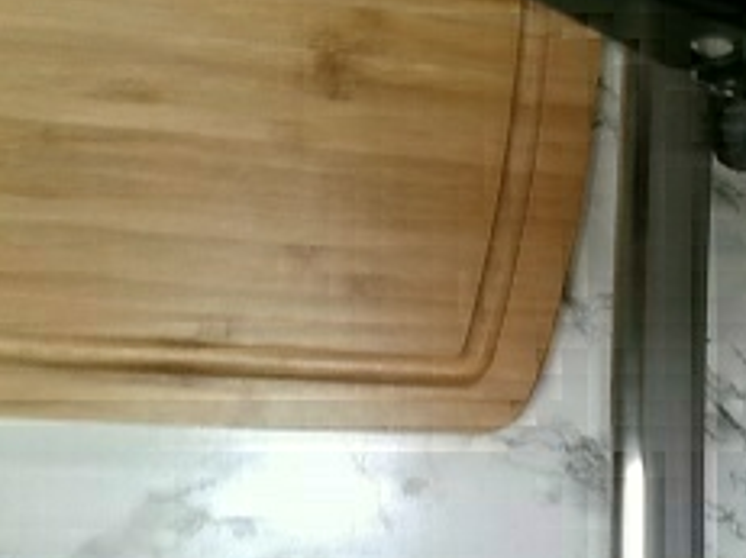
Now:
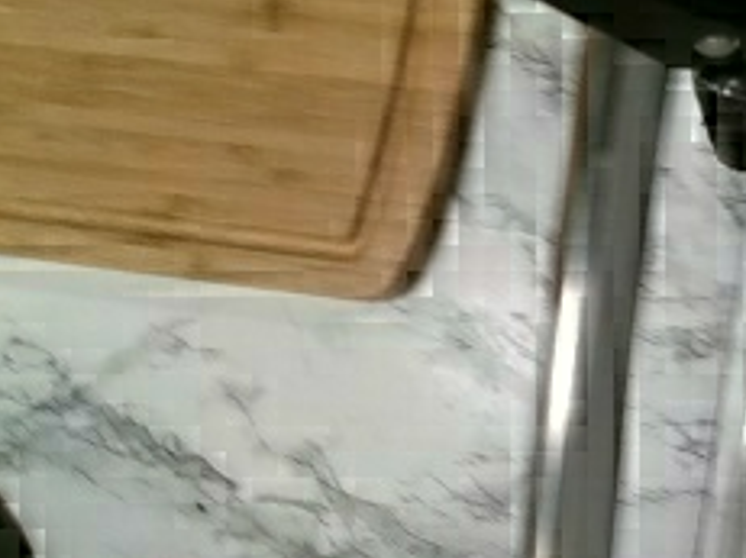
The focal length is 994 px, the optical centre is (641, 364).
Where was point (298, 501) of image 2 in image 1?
out of view
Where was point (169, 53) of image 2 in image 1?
[187, 125]
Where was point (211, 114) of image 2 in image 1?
[255, 206]
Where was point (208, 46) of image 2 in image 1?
[245, 117]
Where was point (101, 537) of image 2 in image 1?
out of view
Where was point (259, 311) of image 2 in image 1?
[313, 460]
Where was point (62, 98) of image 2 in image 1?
[17, 188]
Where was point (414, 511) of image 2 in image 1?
out of view
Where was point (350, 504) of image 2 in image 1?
out of view
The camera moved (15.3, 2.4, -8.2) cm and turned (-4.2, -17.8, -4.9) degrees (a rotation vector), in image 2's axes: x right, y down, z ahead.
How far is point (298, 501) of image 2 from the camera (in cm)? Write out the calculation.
Same point in image 1: out of view, so can't triangulate
Estimated depth ≈ 41.2 cm
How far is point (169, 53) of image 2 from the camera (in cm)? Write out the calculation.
Same point in image 1: (187, 125)
Lens distortion: small
With the camera's turn undone = (187, 125) rotated by (4.2, 17.8, 4.9) degrees = (541, 46)
Disparity in x = 541 - 169 = 372 px
Pixels from centre = 541 - 641 = -100 px
Depth = (focal length × move right - pixels from centre × move ahead) / disparity = (994 × 15.3 - (-100) × (-8.2)) / 372 = (15208.2 - 820) / 372 = 14388.2 / 372 = 38.7 cm
